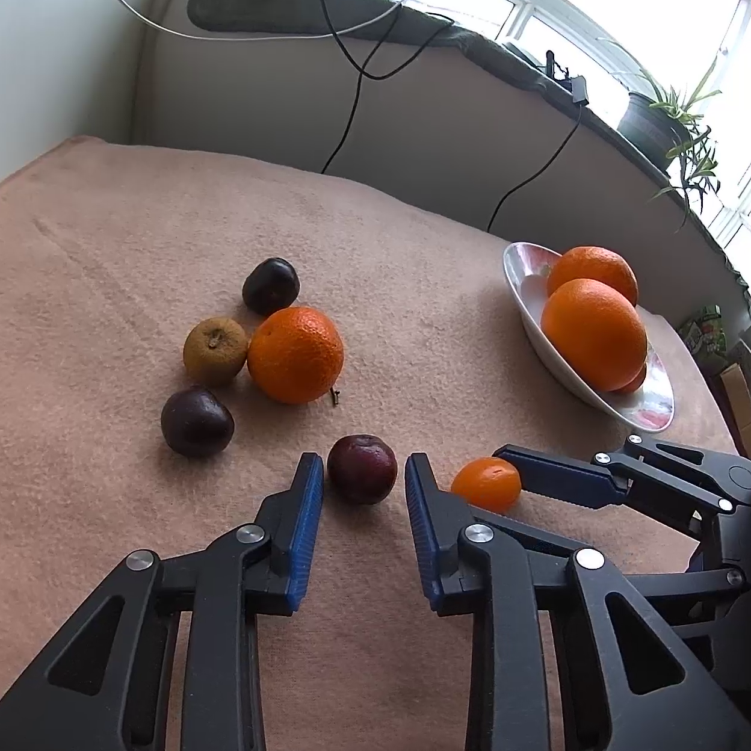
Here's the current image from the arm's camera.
**Is the orange at (296, 352) more than 2 cm in width?
(1) No
(2) Yes**
(2)

**ok so the orange at (296, 352) and the plate, which one is further away from the camera in this shot
(1) the plate
(2) the orange**
(1)

**What's the 3D distance the plate at (647, 410) to the plum at (363, 469)?
(1) 35.9 cm
(2) 22.3 cm**
(2)

